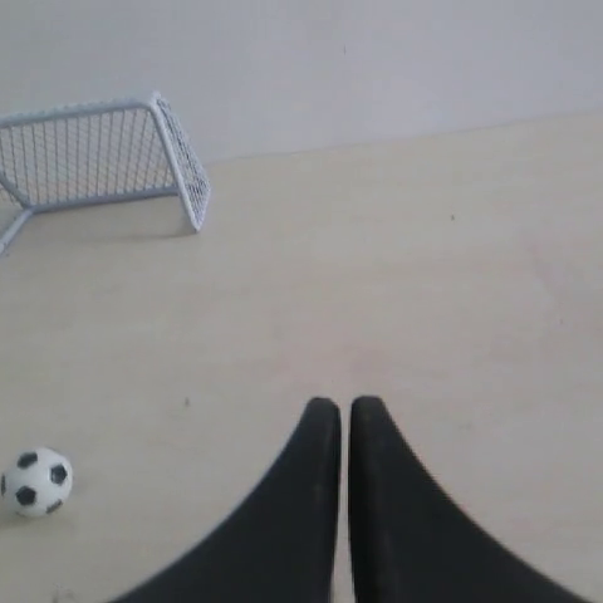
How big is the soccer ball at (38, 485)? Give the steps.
True size ≈ 3.4 cm
Endpoints: (15, 462), (60, 506)
Size in the image = √((60 - 15)² + (506 - 462)²) = 63 px
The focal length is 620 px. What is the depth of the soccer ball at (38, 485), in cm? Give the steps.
Distance from the camera = focal length · true size / size in the image = 620 · 3.4 / 63 = 33.5 cm
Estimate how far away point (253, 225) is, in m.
0.57
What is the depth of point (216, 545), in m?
0.07
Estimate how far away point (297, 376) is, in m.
0.41
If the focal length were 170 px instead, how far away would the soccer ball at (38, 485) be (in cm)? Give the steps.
Distance from the camera = focal length · true size / size in the image = 170 · 3.4 / 63 = 9.2 cm
